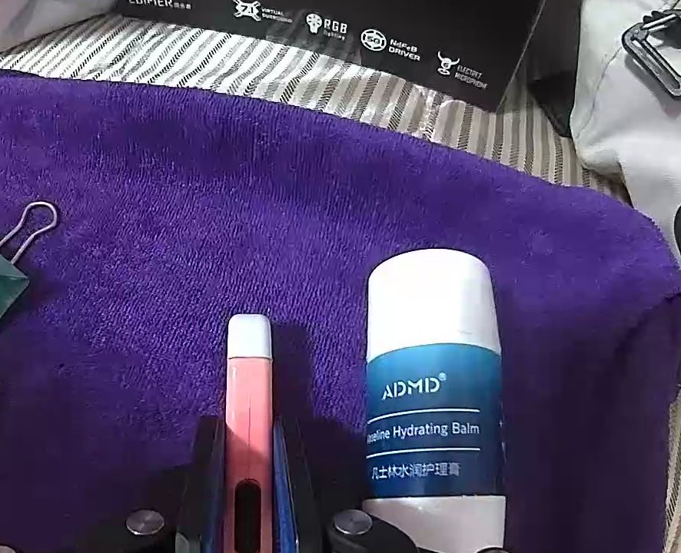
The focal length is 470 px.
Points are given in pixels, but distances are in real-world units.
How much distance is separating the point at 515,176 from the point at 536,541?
0.110 m

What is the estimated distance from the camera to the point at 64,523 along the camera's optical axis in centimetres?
10.2

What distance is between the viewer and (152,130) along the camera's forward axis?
0.475 feet

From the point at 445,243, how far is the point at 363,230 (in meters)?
0.027

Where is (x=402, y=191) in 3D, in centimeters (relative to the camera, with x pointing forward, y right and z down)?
(14.3, 1.9, -2.6)

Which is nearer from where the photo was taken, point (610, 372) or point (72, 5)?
point (610, 372)

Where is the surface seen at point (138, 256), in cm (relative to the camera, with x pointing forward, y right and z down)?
(14.5, -6.6, -0.7)

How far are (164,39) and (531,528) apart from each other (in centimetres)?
26.4

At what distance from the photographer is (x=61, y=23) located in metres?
0.208

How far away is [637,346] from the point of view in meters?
0.124

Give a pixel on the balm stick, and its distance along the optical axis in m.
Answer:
(435, 388), 0.103 m

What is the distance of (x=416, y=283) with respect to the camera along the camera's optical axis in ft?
0.382

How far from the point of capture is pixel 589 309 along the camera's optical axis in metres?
0.139

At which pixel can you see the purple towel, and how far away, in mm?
(161, 187), 156 mm

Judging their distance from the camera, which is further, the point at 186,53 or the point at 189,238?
the point at 186,53

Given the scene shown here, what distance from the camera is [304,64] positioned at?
211 millimetres

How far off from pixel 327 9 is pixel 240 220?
115mm

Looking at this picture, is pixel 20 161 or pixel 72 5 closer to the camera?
pixel 20 161

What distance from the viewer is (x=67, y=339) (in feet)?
0.419
